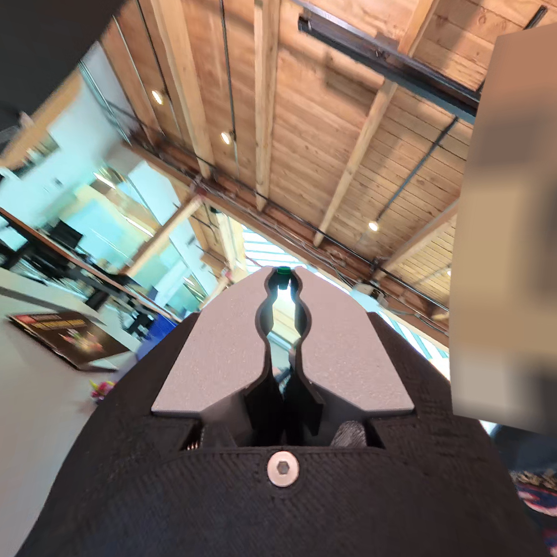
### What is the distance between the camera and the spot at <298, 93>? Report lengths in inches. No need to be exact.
118 in.

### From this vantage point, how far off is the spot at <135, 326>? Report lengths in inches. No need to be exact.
159 in.

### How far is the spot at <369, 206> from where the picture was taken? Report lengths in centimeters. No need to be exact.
369 cm.

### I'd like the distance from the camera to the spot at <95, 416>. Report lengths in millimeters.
62 mm.

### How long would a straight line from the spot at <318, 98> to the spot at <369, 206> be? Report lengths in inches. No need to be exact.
59 in.

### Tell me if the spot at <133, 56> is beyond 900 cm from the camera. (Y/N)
N.

